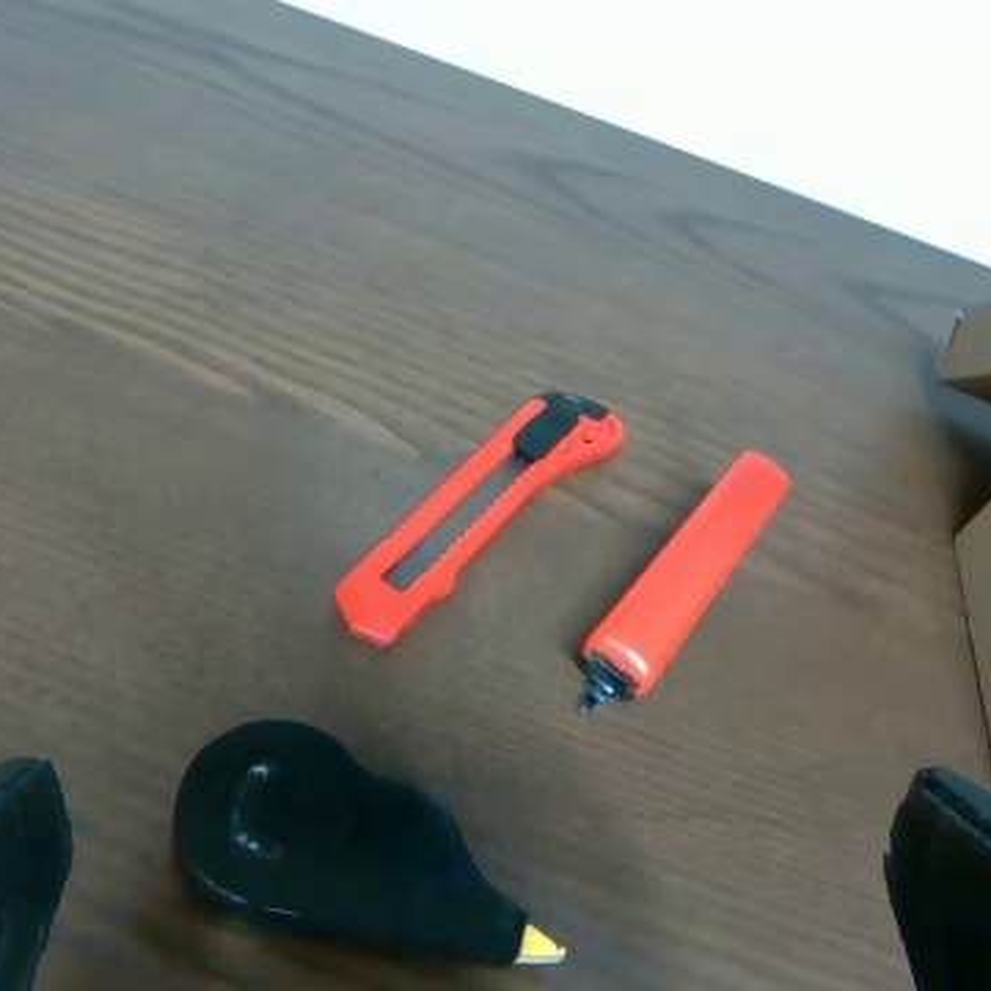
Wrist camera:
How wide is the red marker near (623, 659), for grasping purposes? Something like 2.1 cm.
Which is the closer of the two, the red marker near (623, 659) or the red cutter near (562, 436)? That would be the red marker.
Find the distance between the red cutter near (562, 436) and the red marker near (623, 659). That's roughly 10.0 cm.
